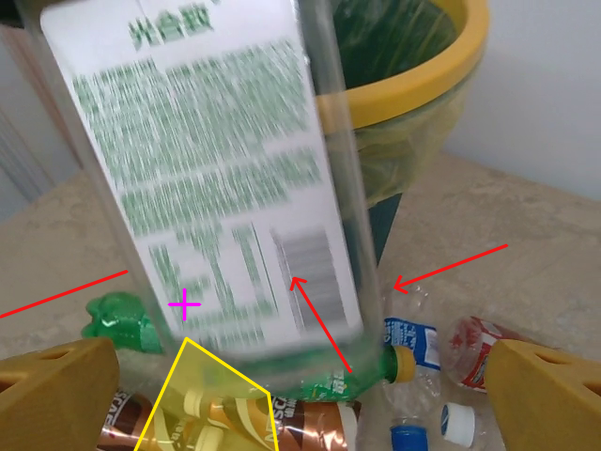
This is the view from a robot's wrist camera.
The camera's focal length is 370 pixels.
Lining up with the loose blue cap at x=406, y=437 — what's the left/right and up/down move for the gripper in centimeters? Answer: Right by 9.0 cm / down by 23.2 cm.
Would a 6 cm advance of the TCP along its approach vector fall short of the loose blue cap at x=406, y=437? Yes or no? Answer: Yes.
